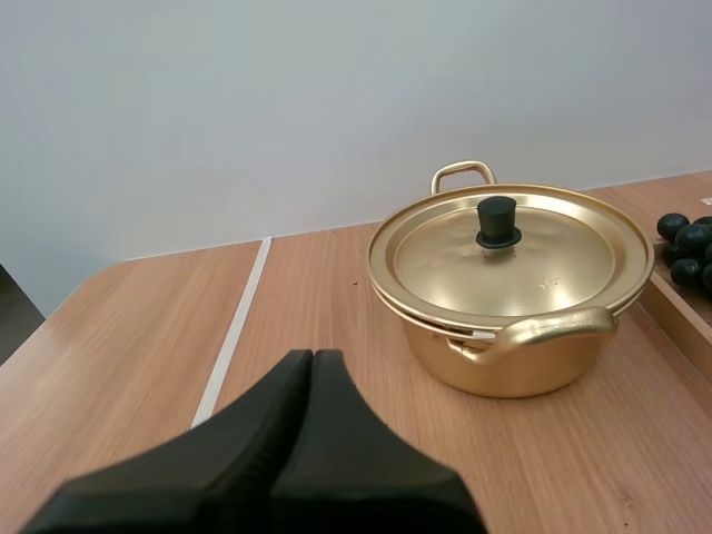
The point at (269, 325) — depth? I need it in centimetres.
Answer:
roughly 37.1 centimetres
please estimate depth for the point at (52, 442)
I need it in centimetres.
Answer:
roughly 30.1 centimetres
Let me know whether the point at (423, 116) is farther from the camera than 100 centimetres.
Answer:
nope
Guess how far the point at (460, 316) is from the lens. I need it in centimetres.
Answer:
roughly 22.6 centimetres
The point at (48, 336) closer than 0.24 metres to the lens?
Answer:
nope
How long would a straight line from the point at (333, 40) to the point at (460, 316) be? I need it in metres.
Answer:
roughly 0.301 metres
